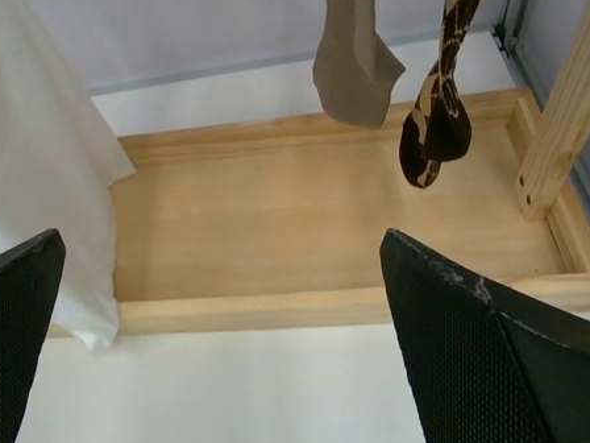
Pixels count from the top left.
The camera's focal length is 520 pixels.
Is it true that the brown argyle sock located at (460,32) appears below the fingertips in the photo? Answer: No.
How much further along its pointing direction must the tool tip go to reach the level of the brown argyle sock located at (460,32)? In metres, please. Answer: Measured along the approach axis, the fingertips are short of the brown argyle sock located at (460,32) by 0.159 metres.
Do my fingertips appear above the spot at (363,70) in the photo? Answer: No.
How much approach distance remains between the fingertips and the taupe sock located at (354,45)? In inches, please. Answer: The along-axis distance from the fingertips to the taupe sock located at (354,45) works out to 9.2 inches.
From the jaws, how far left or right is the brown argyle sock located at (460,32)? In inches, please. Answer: The sideways correction needed to align the end effector with the brown argyle sock located at (460,32) is 5.1 inches right.
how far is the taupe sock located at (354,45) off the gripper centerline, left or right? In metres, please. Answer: Relative to the jaws, the side-to-side position of the taupe sock located at (354,45) is 0.094 metres right.
